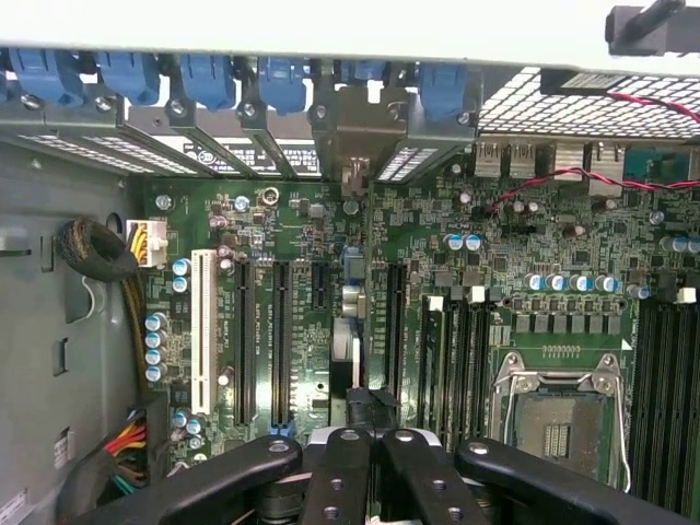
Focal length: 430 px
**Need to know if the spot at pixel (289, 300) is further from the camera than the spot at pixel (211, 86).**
Yes.

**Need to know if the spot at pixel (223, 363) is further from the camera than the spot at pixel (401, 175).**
Yes.

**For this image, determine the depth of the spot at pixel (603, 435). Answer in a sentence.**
It's roughly 24.5 cm from the lens.

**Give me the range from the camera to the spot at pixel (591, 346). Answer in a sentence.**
I'd estimate 24.2 cm.

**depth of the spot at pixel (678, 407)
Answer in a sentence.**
That's 24.5 cm.

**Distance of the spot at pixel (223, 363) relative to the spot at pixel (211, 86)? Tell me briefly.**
Somewhere around 16.2 cm.

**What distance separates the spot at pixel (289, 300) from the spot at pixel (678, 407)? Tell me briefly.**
About 23.1 cm.

